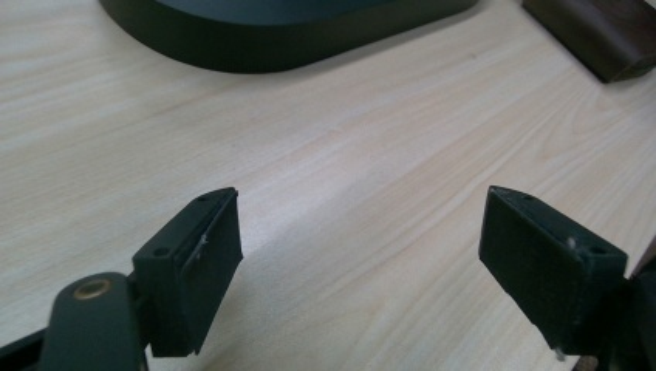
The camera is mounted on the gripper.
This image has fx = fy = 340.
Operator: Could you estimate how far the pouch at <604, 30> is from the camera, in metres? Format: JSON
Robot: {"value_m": 0.237}
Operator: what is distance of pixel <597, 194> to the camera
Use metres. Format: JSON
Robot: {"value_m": 0.192}
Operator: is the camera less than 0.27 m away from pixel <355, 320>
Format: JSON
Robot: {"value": true}
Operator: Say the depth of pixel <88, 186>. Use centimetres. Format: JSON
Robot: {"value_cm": 12.7}
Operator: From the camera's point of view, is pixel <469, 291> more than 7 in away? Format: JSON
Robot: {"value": false}
